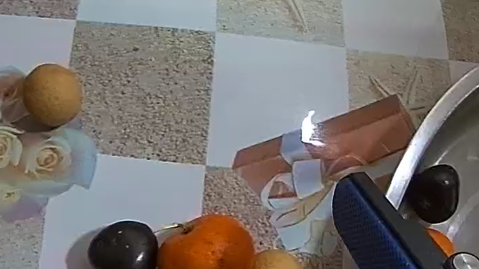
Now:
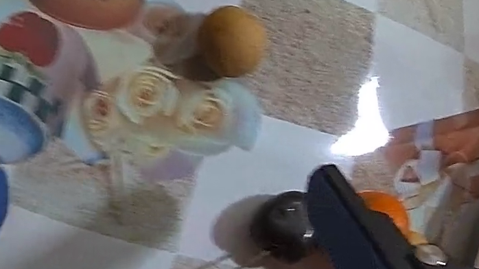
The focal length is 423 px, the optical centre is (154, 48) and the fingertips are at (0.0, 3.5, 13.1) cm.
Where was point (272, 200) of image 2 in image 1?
[103, 231]
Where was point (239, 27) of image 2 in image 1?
[42, 84]
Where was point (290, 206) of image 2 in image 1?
[115, 236]
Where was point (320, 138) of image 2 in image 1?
[161, 167]
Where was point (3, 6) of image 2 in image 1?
out of view
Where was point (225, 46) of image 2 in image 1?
[34, 102]
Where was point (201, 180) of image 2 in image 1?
[48, 217]
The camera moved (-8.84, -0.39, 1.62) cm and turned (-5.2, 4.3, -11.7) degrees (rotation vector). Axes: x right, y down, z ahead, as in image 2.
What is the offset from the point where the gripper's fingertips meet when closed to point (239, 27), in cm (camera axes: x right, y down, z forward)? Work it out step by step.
Match in image 1: (42, 84)
Lens distortion: small
Corrected for the turn = (42, 84) rotated by (5.2, -4.3, 11.7) degrees = (6, 19)
Shift in x = 6 - 239 = -233 px
Pixels from centre = 6 - 154 = -148 px
Depth = (focal length · move right - pixels from centre · move ahead) / shift = (423 · (-8.84) - (-148) · 1.62) / (-233) = (-3739.32 - (-239.76)) / (-233) = -3499.56 / (-233) = 15.0 cm
Right of the camera = (x - centre x) · depth / focal length = (239 - 154) · 15.0 / 423 = 3.0 cm
Down from the camera = (y - centre y) · depth / focal length = (27 - 48) · 15.0 / 423 = -0.7 cm
From the fingertips = (right, down, depth) - fingertips = (3.0, -0.7, 15.0) - (0.0, 3.5, 13.1) = (3.0, -4.2, 1.9) cm
Would the fingertips close on that exact spot? no
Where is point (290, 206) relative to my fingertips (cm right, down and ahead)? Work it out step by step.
Match in image 1: (115, 236)
Lens distortion: too large to triangulate
Estimated depth ≈ 13.6 cm
Right of the camera ≈ 4.8 cm
Down from the camera ≈ 5.6 cm
From the fingertips = (right, down, depth) - fingertips = (4.8, 5.6, 13.6) - (0.0, 3.5, 13.1) = (4.8, 2.1, 0.5) cm
Would the fingertips close on that exact spot? no
